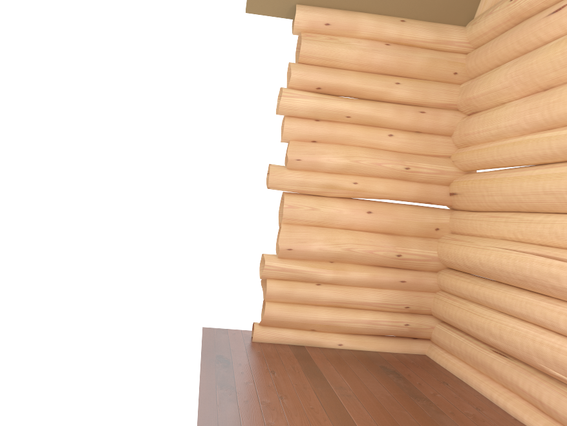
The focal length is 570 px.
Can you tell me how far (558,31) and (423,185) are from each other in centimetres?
261

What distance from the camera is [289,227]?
7.45m

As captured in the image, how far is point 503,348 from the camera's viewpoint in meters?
5.87

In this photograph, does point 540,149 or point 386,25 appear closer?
point 540,149

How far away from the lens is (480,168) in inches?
279

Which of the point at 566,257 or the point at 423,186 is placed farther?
the point at 423,186

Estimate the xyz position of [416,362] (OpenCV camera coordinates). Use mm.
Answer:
(1654, 1867, 7168)

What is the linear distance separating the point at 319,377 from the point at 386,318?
1.80 meters

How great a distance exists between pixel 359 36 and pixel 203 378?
466cm

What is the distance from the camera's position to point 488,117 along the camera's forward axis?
668 centimetres

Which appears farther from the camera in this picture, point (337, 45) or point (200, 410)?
point (337, 45)

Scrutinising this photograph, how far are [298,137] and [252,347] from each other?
2.72 metres

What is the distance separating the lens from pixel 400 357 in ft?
24.3

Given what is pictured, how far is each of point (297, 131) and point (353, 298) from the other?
7.52ft

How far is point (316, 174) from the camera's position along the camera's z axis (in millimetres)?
7463

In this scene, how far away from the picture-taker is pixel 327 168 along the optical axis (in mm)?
7443

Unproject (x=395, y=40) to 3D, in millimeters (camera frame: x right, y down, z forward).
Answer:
(1463, -2253, 7503)

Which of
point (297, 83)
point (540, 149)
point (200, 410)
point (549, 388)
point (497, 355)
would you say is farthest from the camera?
point (297, 83)

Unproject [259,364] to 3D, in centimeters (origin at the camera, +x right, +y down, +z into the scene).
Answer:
(-26, 168, 636)

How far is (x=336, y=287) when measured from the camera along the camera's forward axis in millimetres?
7553

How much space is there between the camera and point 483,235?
22.3 ft

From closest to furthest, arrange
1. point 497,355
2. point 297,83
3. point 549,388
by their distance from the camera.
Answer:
1. point 549,388
2. point 497,355
3. point 297,83

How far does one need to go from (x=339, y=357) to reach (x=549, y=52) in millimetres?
4092
